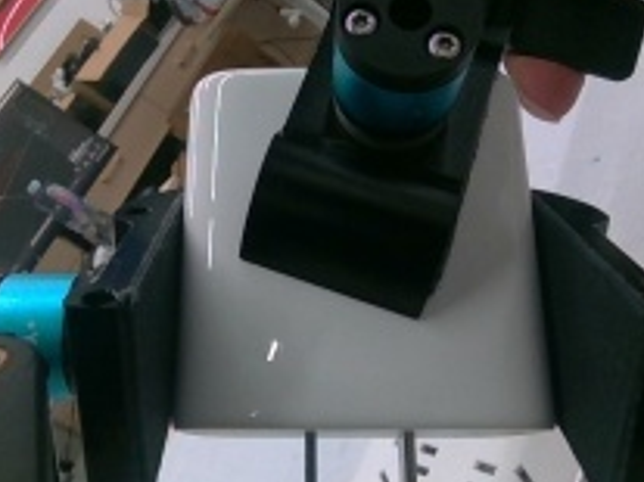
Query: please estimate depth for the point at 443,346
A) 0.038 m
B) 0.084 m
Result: B
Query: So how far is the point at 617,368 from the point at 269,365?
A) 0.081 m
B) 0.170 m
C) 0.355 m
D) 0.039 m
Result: D
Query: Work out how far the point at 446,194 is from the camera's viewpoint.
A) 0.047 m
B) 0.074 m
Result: B
